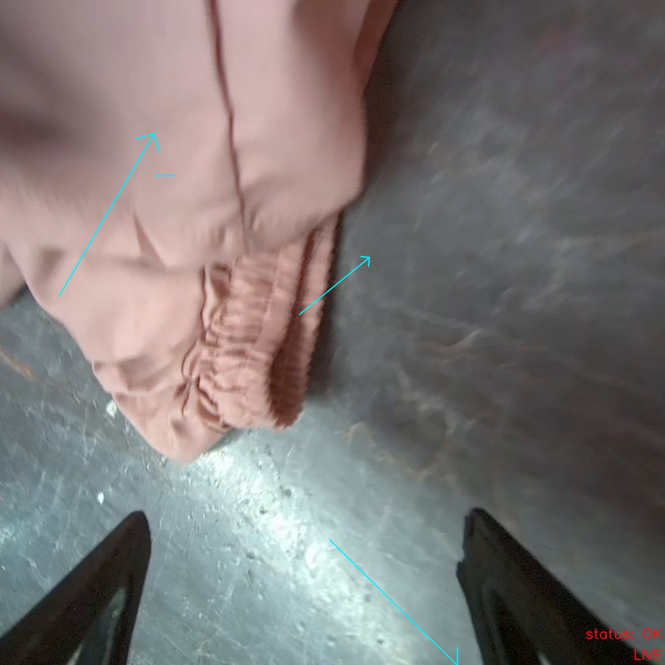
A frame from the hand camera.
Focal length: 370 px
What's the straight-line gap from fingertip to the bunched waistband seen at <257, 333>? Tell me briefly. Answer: Roughly 7.6 cm.
